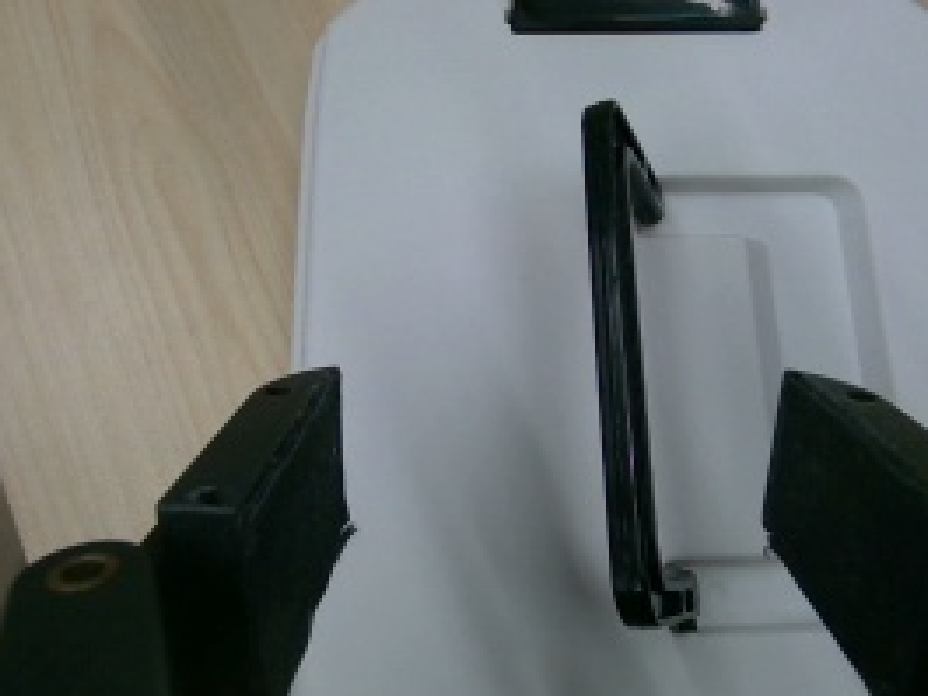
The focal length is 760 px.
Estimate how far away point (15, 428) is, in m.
0.207
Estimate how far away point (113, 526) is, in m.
0.201
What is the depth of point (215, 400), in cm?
21.0
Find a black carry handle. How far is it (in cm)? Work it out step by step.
Pixel: (656, 592)
Edge pixels: (612, 102), (657, 625)
Size in the image = sqrt((657 - 612)^2 + (625 - 102)^2) = 525 px
Physical size ≈ 10.5 cm
Depth = focal length * physical size / size in the image = 760 * 10.5 / 525 = 15.2 cm
